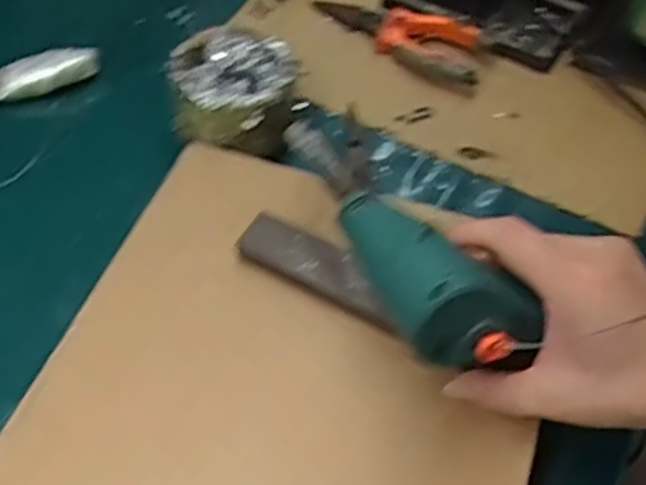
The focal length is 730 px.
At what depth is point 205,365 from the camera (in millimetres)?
406

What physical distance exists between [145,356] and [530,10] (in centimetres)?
44.1

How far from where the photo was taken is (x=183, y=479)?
36.8 centimetres

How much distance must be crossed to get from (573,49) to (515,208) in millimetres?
161

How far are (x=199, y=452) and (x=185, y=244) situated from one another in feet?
0.412

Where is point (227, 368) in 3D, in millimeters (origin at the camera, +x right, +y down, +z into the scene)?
(-53, 70, 406)

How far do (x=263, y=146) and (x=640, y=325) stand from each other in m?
0.295

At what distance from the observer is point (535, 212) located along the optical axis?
51.5cm

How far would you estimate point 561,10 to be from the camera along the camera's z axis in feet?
2.054

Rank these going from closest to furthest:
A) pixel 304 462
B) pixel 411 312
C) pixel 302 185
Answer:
pixel 411 312
pixel 304 462
pixel 302 185

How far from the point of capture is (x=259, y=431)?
0.382 meters

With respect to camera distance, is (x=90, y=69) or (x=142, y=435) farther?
(x=90, y=69)

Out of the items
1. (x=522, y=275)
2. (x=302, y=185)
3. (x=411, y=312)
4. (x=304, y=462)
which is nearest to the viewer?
(x=411, y=312)

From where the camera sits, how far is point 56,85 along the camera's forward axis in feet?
1.855

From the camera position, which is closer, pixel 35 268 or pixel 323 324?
pixel 323 324

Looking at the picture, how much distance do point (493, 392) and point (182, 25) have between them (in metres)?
0.416

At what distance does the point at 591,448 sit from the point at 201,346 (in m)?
0.213

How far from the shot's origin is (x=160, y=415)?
1.268ft

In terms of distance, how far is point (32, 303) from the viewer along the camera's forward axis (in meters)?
0.459

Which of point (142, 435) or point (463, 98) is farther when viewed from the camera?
point (463, 98)

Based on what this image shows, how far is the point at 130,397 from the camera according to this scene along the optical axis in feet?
1.282

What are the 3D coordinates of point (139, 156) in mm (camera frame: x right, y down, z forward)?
(-132, -62, 532)

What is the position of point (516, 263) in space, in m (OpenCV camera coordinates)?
(0.089, 0.010, 0.337)
